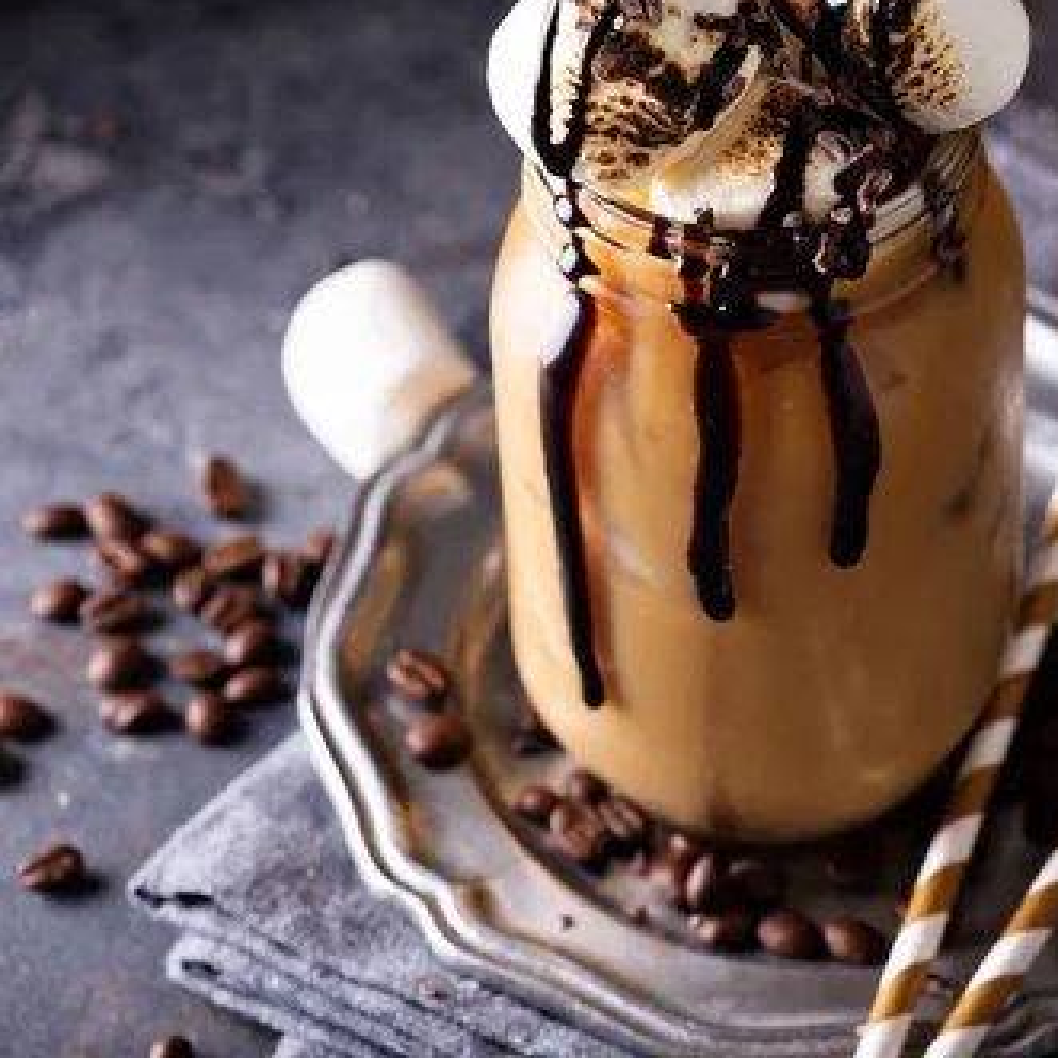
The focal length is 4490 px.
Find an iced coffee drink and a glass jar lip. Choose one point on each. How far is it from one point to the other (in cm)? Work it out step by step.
Iced coffee drink: pixel (762, 334), depth ≈ 68.6 cm
Glass jar lip: pixel (778, 238), depth ≈ 66.9 cm
Offset across the image ≈ 1.4 cm
Depth offset = 68.6 - 66.9 = 1.7 cm
Distance = √(offset across the image² + depth offset²) = √(1.4² + 1.7²) = 2.2 cm
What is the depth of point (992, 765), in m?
0.771
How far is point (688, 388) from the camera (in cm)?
69.4
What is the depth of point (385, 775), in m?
0.778
